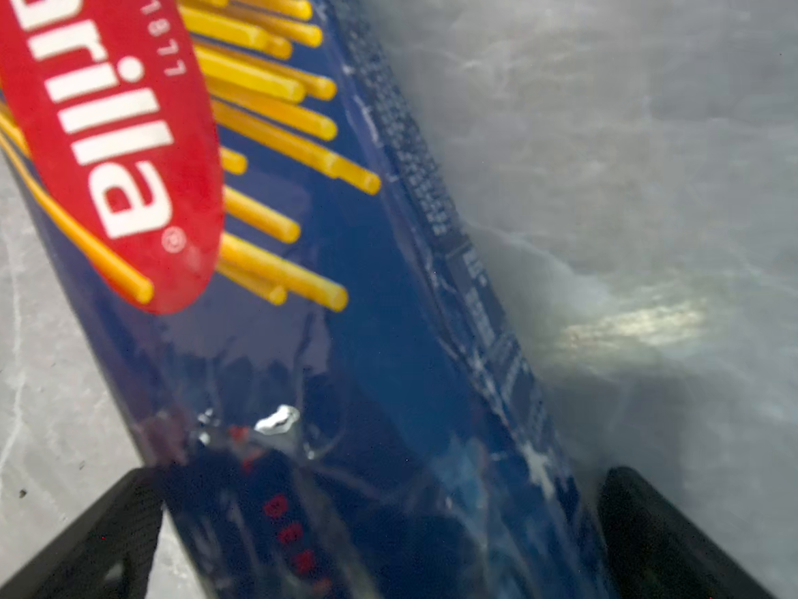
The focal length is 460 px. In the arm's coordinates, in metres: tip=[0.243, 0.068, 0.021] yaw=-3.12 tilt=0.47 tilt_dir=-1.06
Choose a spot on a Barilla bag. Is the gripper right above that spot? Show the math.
Barilla bag: pixel (267, 261)
Spot straight below the gripper: (403, 460)
Offset right in the image ≈ -0.014 m
Offset up in the image ≈ 0.048 m
Image right, in the arm's axes = (cos(yaw), sin(yaw)) = (cos(-3.12), sin(-3.12)) = (-1.000, -0.022)
Image up, in the arm's axes = (-sin(yaw), cos(yaw)) = (0.022, -1.000)
Move = offset right · image right + offset up · image up = -0.014 · (-1.000, -0.022) + 0.048 · (0.022, -1.000) = (0.015, -0.048) m
New position = tip + move = (0.243, 0.068) + (0.015, -0.048) = (0.258, 0.020) m
Distance to move = √(0.015² + (-0.048)²) = 0.050 m
Lined up (within 0.02 m)? 0.050 ≥ 0.02, so no
